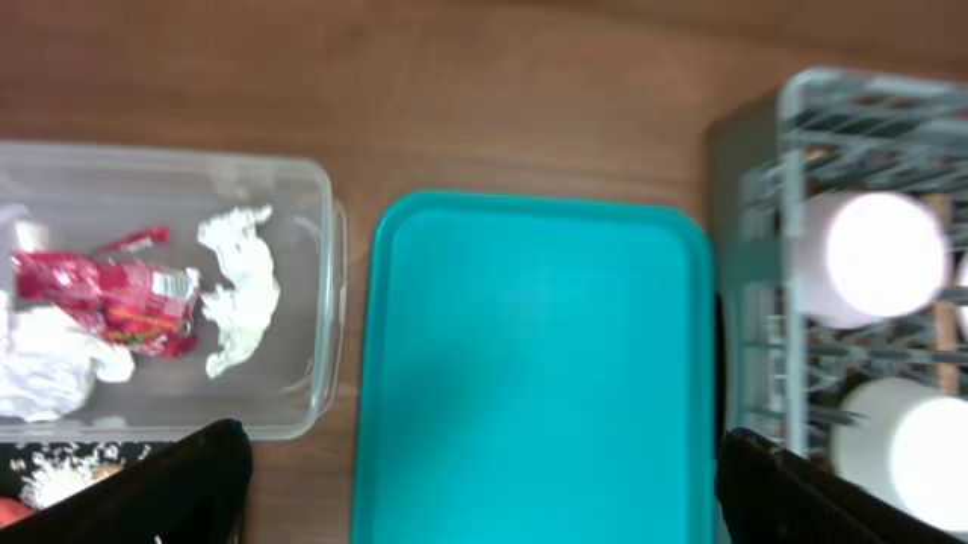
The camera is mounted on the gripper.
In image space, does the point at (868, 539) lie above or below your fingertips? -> Below
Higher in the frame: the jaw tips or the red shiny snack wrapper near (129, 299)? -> The red shiny snack wrapper near (129, 299)
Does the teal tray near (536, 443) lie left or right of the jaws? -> right
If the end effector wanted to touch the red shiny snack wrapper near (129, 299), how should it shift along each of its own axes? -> 0.281 m left, 0.115 m down, 0.263 m forward
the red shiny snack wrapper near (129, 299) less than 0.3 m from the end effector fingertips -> No
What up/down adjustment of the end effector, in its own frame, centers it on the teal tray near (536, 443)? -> 0.249 m down
